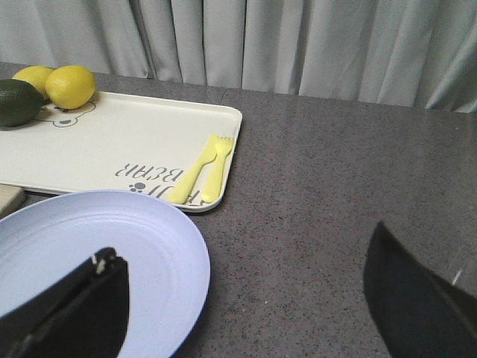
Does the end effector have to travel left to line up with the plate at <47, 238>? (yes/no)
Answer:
yes
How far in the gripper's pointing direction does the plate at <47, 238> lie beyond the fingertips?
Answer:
Approximately 23.3cm.
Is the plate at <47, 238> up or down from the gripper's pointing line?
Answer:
Down.
